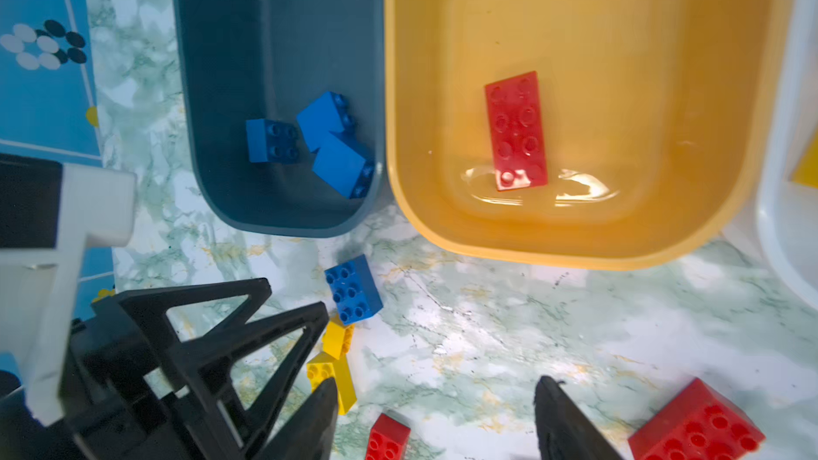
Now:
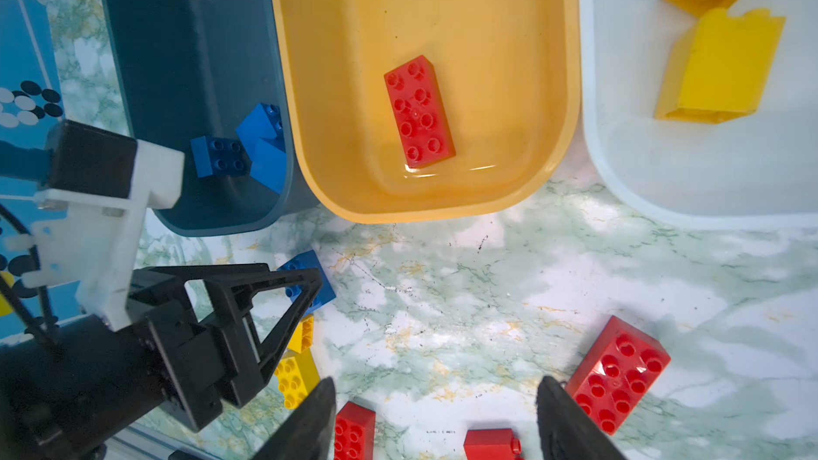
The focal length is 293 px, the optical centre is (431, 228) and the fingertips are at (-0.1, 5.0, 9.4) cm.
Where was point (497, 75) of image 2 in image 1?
[612, 106]
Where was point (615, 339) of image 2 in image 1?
[703, 407]
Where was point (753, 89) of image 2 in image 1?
out of view
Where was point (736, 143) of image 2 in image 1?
out of view
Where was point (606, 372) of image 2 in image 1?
[690, 439]
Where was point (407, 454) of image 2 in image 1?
out of view
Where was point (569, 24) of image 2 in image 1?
[765, 82]
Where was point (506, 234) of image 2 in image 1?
[589, 274]
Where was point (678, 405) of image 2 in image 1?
out of view
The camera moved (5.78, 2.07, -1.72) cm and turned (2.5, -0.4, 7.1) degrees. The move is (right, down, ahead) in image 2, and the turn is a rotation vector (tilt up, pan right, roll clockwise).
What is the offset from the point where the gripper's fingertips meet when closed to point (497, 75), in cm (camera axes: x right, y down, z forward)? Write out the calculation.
Same point in image 1: (612, 106)
Lens distortion: small
With the camera's turn undone = (612, 106) rotated by (-2.5, 0.4, -7.1) degrees = (596, 99)
Shift in x = 596 − 497 = 99 px
Pixels from centre = 596 − 431 = 165 px
Depth = (focal length × move right − pixels from centre × move ahead) ÷ shift = (293 × 5.78 − 165 × (-1.72)) ÷ 99 = (1693.54 − (-283.8)) ÷ 99 = 1977.34 ÷ 99 = 20.0 cm
Right of the camera ≈ 4.5 cm
Down from the camera ≈ -9.7 cm
Offset = (right, down, depth) − fingertips = (4.5, -9.7, 20.0) − (-0.1, 5.0, 9.4) = (4.6, -14.7, 10.6) cm
Is that point where the fingertips would close? no
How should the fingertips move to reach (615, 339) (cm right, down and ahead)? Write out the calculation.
Same point in image 1: (703, 407)
Lens distortion: small
With the camera's turn undone = (703, 407) rotated by (-2.5, 0.4, -7.1) degrees = (736, 390)
Shift in x = 736 − 615 = 121 px
Pixels from centre = 736 − 431 = 305 px
Depth = (focal length × move right − pixels from centre × move ahead) ÷ shift = (293 × 5.78 − 305 × (-1.72)) ÷ 121 = (1693.54 − (-524.6)) ÷ 121 = 2218.14 ÷ 121 = 18.3 cm
Right of the camera ≈ 11.4 cm
Down from the camera ≈ 6.5 cm
Offset = (right, down, depth) − fingertips = (11.4, 6.5, 18.3) − (-0.1, 5.0, 9.4) = (11.5, 1.5, 8.9) cm
Is that point where the fingertips would close? no
